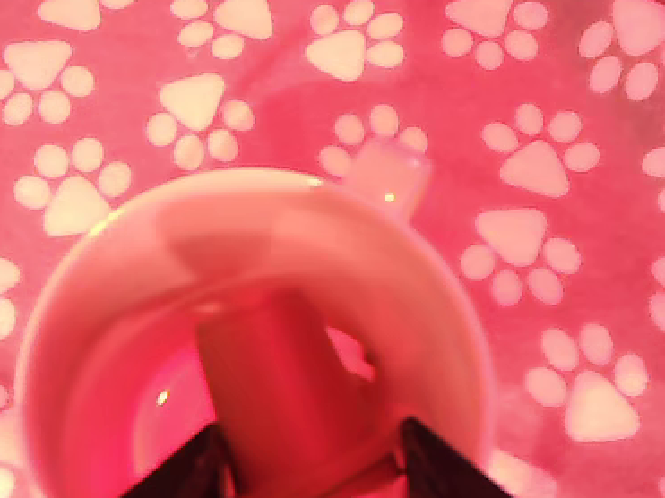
foreground pick, point (285, 326) vs point (348, 45): Point (285, 326)
closer one (point (79, 296), point (637, 17)): Point (79, 296)
depth at point (103, 427): 172 millimetres
point (165, 382) distance to camera: 198 millimetres
point (103, 427) to point (574, 273) dist: 139 millimetres
lens-to-point (574, 273) distance: 237 millimetres
